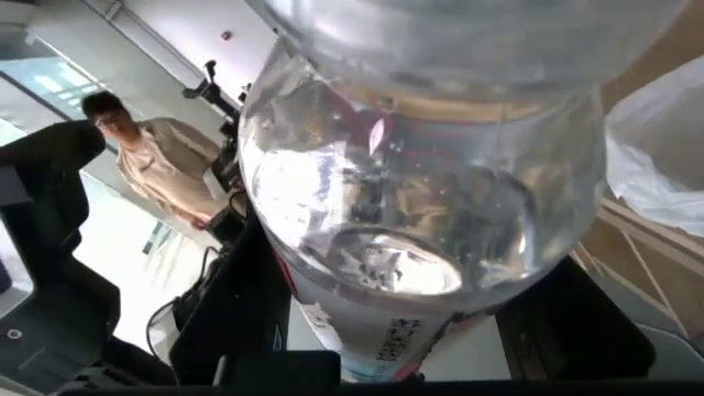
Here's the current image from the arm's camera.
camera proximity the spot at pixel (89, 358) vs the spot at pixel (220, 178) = spot at pixel (89, 358)
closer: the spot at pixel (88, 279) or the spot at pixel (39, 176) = spot at pixel (39, 176)
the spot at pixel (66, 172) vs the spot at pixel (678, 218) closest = spot at pixel (66, 172)
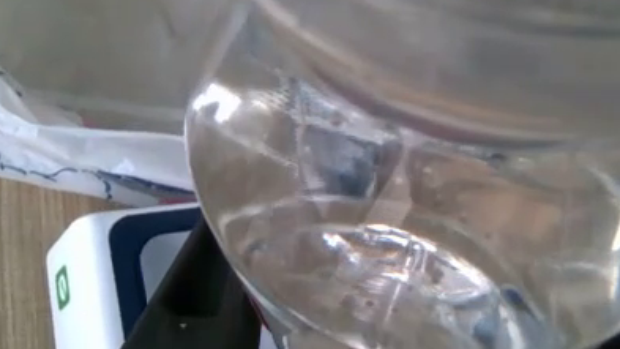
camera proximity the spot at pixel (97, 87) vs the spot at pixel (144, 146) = spot at pixel (144, 146)
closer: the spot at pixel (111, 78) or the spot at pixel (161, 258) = spot at pixel (161, 258)
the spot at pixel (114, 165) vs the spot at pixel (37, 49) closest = spot at pixel (114, 165)
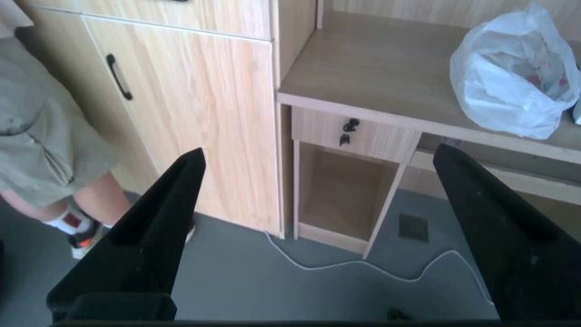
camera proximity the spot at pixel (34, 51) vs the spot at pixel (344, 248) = spot at pixel (34, 51)
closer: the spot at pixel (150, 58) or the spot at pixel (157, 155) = spot at pixel (150, 58)
